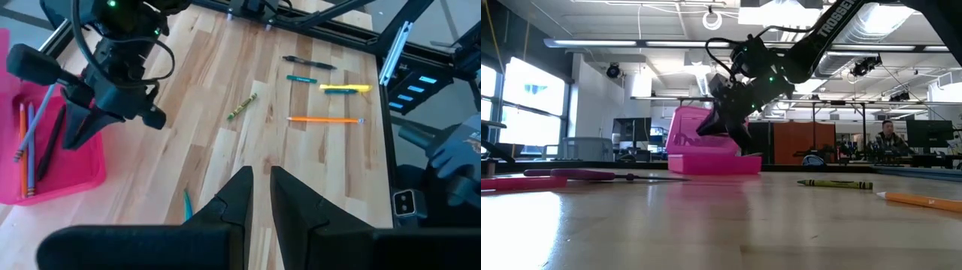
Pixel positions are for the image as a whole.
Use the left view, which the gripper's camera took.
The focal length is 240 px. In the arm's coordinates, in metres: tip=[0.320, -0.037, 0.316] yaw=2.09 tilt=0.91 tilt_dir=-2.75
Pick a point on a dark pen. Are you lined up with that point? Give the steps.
Dark pen: pixel (49, 146)
Where the gripper would land if lowered straight down: (215, 254)
Gap right in the picture: about -0.289 m
Gap up in the picture: about 0.157 m
Picture right, in the arm's axes = (cos(yaw), sin(yaw)) = (cos(2.09), sin(2.09)) = (-0.496, 0.868)
Picture up, in the arm's axes = (-sin(yaw), cos(yaw)) = (-0.868, -0.496)
Move = gap right * picture right + gap up * picture up = -0.289 * (-0.496, 0.868) + 0.157 * (-0.868, -0.496) = (0.007, -0.329) m
New position = tip + move = (0.320, -0.037) + (0.007, -0.329) = (0.327, -0.366) m
Length of the move = sqrt(0.007^2 + (-0.329)^2) = 0.329 m
Lined up (within 0.02 m)? 0.329 >= 0.02, so no
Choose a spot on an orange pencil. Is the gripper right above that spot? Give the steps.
Orange pencil: pixel (24, 174)
Where the gripper would land if lowered straight down: (215, 254)
Gap right in the picture: about -0.310 m
Gap up in the picture: about 0.107 m
Picture right, in the arm's axes = (cos(yaw), sin(yaw)) = (cos(2.09), sin(2.09)) = (-0.496, 0.868)
Picture up, in the arm's axes = (-sin(yaw), cos(yaw)) = (-0.868, -0.496)
Move = gap right * picture right + gap up * picture up = -0.310 * (-0.496, 0.868) + 0.107 * (-0.868, -0.496) = (0.061, -0.322) m
New position = tip + move = (0.320, -0.037) + (0.061, -0.322) = (0.381, -0.359) m
Length of the move = sqrt(0.061^2 + (-0.322)^2) = 0.328 m
Lined up (within 0.02 m)? 0.328 >= 0.02, so no
